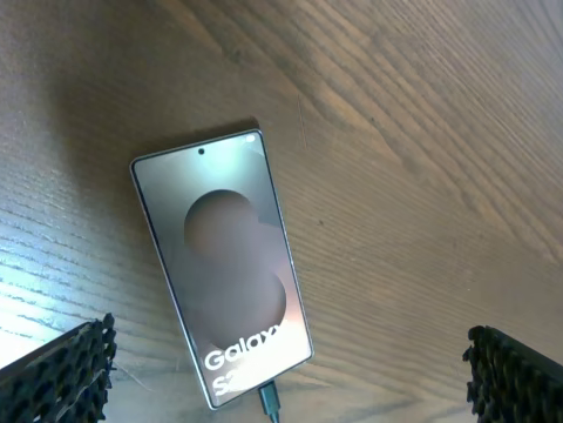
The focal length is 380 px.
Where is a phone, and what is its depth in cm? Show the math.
Location: (204, 182)
Edges: (168, 285), (289, 254)
Size in the image = √((289 - 168)² + (285 - 254)²) = 125 px
Actual size ≈ 7.8 cm
Distance = focal length × actual size / size in the image = 380 × 7.8 / 125 = 23.7 cm
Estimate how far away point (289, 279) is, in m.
0.255
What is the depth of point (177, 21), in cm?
20.9
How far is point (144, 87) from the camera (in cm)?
20.5
